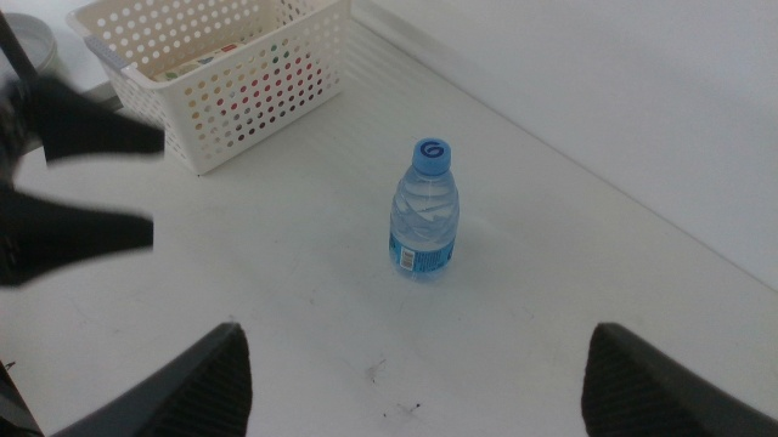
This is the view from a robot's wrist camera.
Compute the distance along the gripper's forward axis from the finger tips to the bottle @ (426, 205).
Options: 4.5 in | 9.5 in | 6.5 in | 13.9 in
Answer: 13.9 in
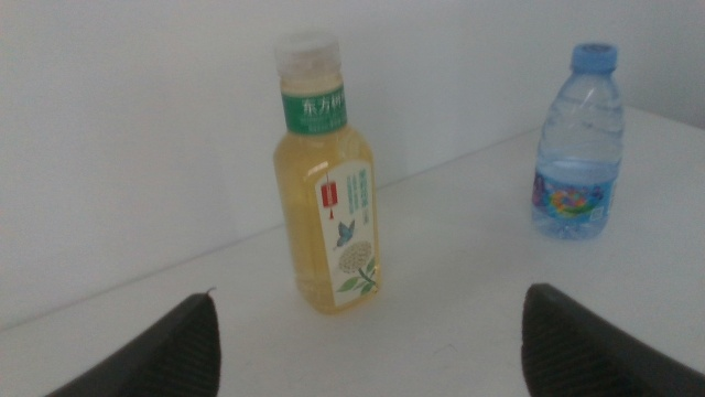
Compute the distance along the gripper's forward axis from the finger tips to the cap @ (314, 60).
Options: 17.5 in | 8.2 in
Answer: 8.2 in
